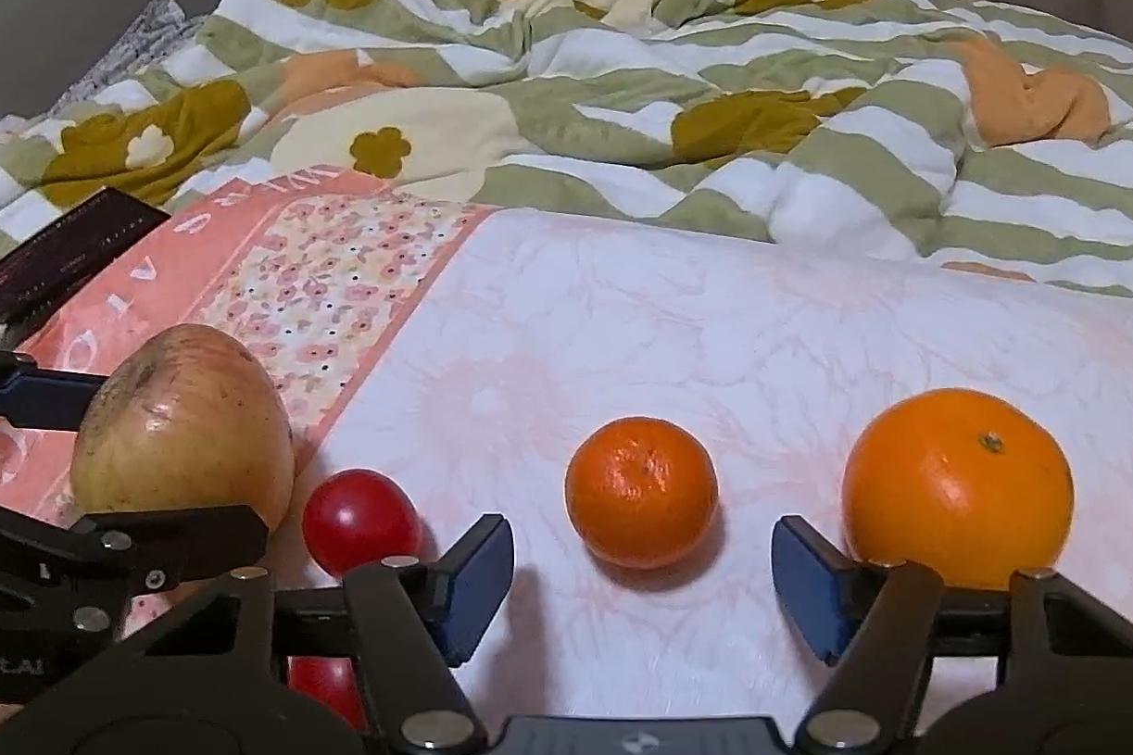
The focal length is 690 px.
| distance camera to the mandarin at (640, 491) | 15.6 centimetres |
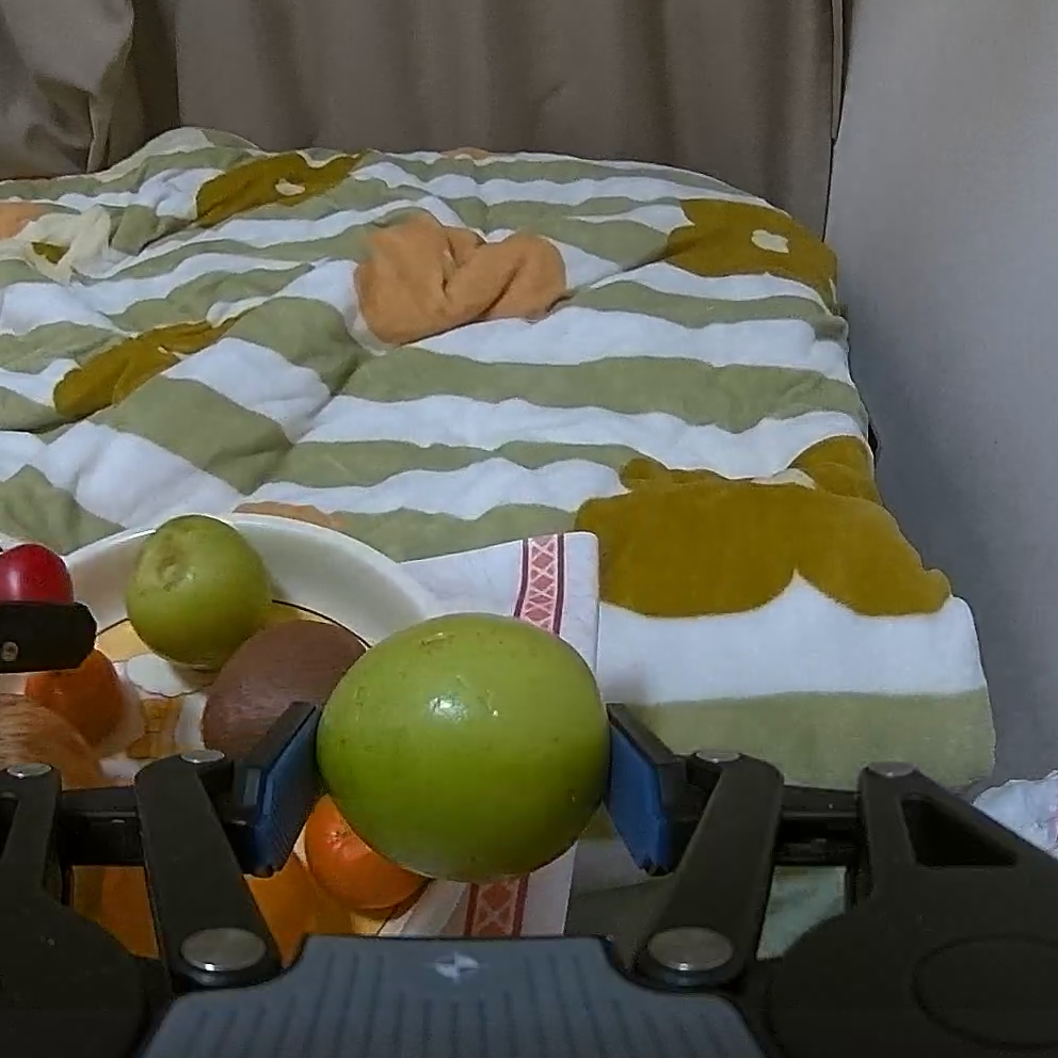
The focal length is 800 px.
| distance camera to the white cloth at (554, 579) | 31.6 centimetres |
